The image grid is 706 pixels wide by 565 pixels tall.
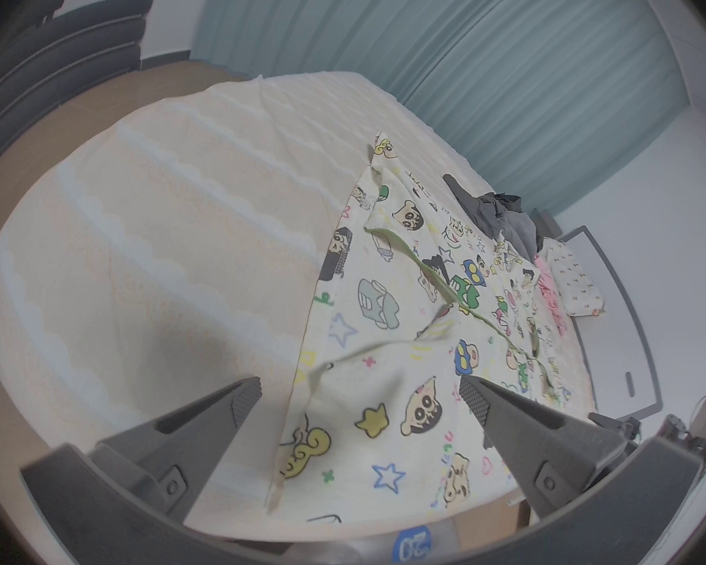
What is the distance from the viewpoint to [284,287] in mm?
141

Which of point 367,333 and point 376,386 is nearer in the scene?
point 376,386

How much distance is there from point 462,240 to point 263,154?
34.7 cm

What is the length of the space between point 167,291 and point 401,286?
18.6cm

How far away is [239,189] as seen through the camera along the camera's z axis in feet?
0.52

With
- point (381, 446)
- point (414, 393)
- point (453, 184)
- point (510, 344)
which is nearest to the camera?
point (381, 446)

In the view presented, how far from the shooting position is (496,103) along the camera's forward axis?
3.069 feet

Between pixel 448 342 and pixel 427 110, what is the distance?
1.57 meters

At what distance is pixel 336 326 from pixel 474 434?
6.83 inches

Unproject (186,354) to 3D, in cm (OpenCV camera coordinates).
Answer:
(-8.7, 3.8, 9.1)

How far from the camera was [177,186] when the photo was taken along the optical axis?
126 mm

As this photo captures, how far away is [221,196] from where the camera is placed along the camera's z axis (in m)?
0.14

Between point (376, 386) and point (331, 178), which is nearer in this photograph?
point (376, 386)

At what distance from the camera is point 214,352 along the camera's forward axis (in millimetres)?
100

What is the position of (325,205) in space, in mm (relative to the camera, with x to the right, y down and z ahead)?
(-28, -76, 203)

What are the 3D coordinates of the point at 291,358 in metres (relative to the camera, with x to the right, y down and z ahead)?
(-0.037, 0.046, 0.121)

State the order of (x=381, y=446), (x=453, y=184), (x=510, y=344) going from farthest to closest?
1. (x=453, y=184)
2. (x=510, y=344)
3. (x=381, y=446)

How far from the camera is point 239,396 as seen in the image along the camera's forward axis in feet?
0.25

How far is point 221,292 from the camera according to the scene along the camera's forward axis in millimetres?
116

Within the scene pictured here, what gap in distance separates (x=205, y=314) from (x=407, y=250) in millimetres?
191

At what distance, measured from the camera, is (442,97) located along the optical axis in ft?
3.31

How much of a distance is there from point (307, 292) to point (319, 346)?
0.04 metres
